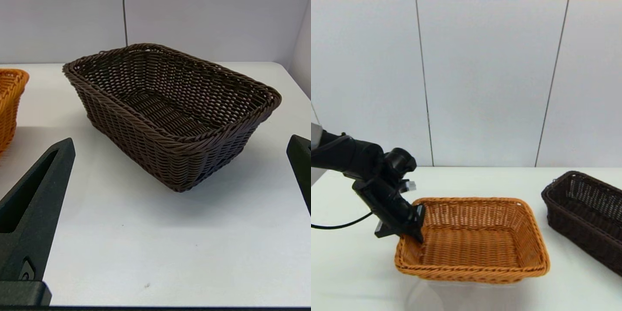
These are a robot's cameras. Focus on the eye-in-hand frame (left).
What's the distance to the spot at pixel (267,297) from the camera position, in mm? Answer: 249 mm
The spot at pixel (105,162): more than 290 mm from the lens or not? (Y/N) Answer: Y
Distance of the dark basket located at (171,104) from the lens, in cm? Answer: 50.0 cm
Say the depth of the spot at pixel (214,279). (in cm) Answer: 26.3 cm
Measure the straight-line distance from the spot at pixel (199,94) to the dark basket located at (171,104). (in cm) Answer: 6.4 cm
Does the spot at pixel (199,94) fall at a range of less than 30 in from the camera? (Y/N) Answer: Y
